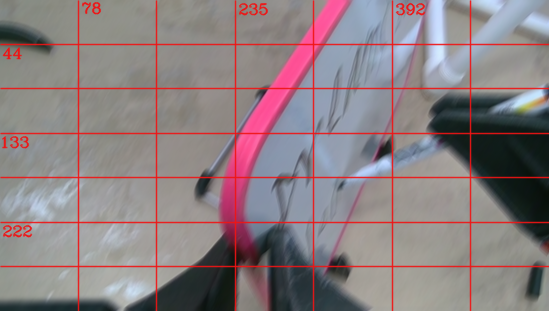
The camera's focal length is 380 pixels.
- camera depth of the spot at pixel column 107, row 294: 13 inches
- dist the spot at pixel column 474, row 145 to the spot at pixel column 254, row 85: 12 inches
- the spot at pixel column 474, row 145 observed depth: 8 inches
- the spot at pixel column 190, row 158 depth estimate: 15 inches
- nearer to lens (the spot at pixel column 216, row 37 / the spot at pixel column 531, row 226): The spot at pixel column 531, row 226
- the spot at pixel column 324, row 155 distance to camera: 7 inches
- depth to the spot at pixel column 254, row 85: 18 inches
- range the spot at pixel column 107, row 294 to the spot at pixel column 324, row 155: 10 inches
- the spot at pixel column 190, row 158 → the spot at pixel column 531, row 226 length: 12 inches
